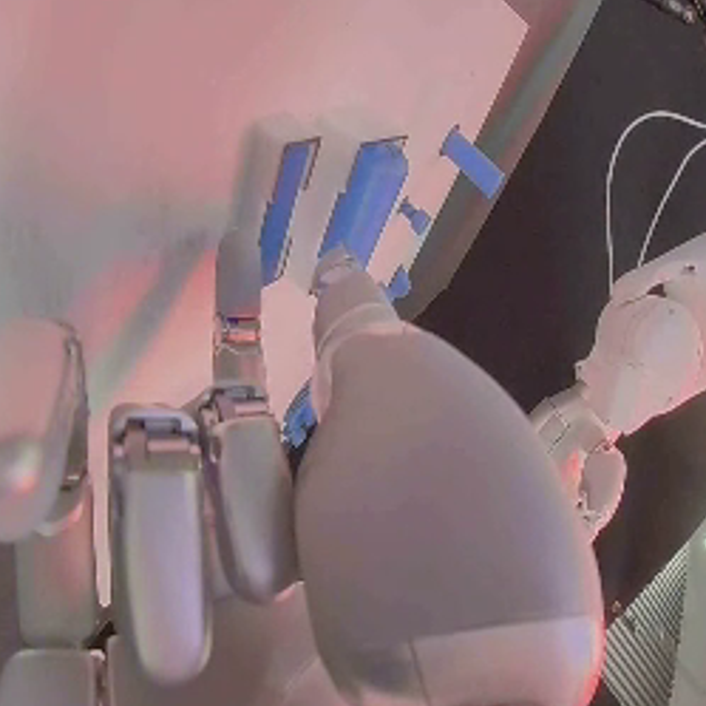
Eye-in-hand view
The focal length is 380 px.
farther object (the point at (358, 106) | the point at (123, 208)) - The point at (358, 106)
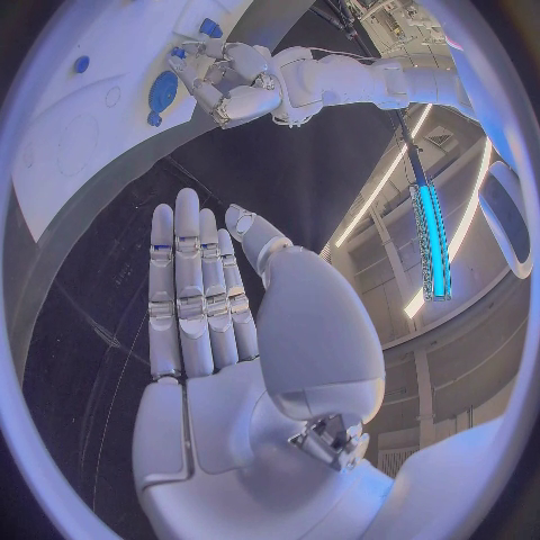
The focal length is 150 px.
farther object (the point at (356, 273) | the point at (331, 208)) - The point at (356, 273)
